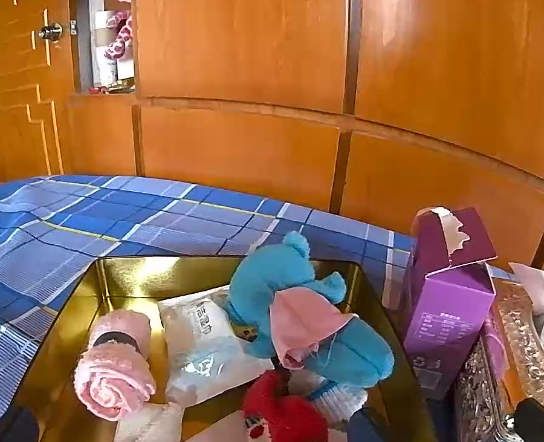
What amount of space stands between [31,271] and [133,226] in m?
0.16

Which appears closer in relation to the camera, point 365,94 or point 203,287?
point 203,287

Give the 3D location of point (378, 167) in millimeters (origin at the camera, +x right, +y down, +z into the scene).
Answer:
(170, -88, 573)

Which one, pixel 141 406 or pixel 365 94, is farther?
pixel 365 94

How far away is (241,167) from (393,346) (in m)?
0.44

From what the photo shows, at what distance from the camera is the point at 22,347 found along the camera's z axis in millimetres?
273

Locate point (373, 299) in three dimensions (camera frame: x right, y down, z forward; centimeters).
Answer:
(9.5, 6.8, 32.9)

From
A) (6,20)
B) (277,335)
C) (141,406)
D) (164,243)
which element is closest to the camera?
(141,406)

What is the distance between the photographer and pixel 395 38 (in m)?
0.49

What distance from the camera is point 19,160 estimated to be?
1.29 metres

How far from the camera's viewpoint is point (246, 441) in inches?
8.05

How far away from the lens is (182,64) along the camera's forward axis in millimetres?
598

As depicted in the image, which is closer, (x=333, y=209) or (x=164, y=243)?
(x=164, y=243)

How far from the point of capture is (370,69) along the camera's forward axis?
51.7cm

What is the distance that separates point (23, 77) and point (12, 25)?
236mm

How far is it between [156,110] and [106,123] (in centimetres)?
13.0

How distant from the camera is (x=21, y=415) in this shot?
71 mm

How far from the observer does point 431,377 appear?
0.27m

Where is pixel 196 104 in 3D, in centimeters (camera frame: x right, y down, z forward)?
(-12.3, -20.9, 62.5)

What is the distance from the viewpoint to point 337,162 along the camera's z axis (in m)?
0.59

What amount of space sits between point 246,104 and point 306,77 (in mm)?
111

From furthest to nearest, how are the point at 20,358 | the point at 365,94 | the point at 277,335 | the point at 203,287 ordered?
the point at 365,94 → the point at 203,287 → the point at 20,358 → the point at 277,335

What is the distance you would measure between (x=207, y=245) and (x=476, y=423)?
37.1 cm
